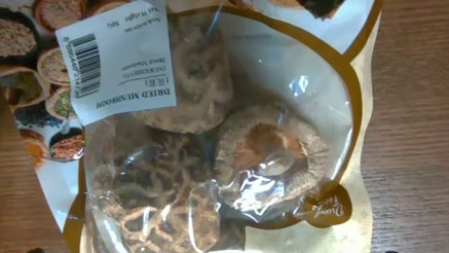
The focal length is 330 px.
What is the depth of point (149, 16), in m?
0.121
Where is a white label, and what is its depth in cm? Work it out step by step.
Location: (113, 44)
Endpoints: (108, 11), (130, 110)
Apparent size = sqrt((130 - 108)^2 + (110 - 11)^2) = 101 px
Real size ≈ 3.8 cm
Distance = focal length * real size / apparent size = 330 * 3.8 / 101 = 12.4 cm
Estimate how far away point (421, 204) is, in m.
0.166
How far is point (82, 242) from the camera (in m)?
0.137
